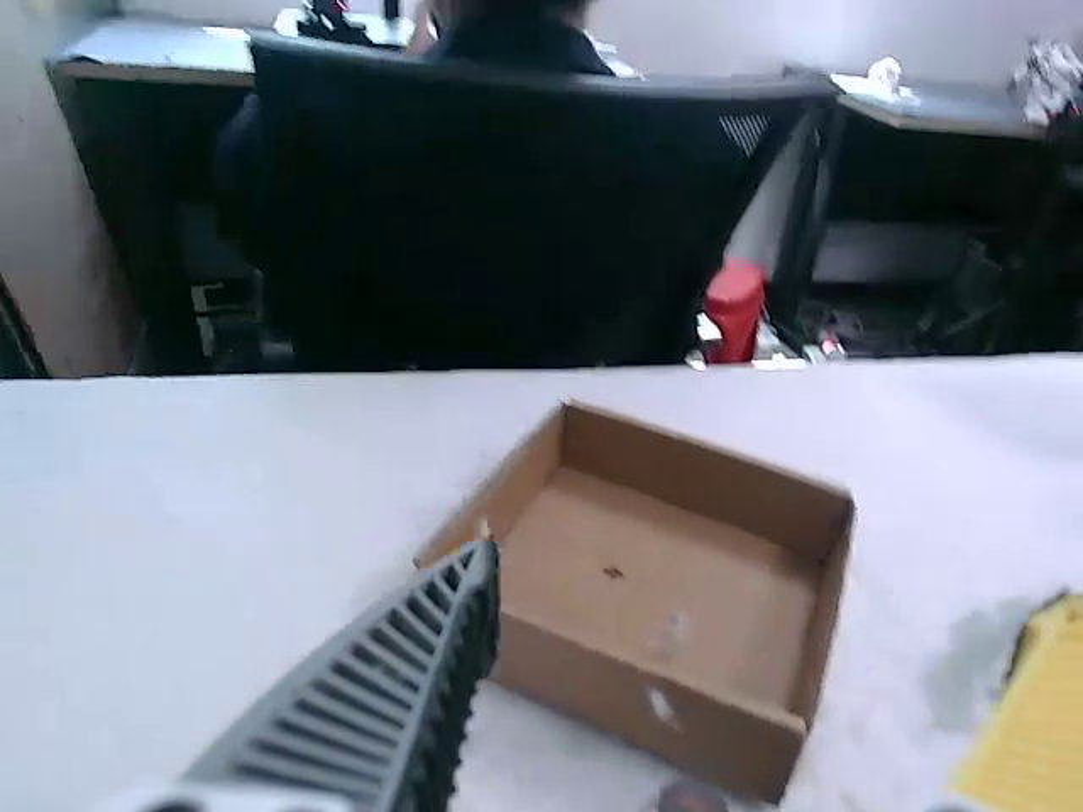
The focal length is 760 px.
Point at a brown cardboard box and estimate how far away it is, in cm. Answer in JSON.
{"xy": [674, 565], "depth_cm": 37.3}
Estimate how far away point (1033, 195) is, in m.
1.96
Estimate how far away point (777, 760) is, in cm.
26.0
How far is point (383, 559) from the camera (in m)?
0.36
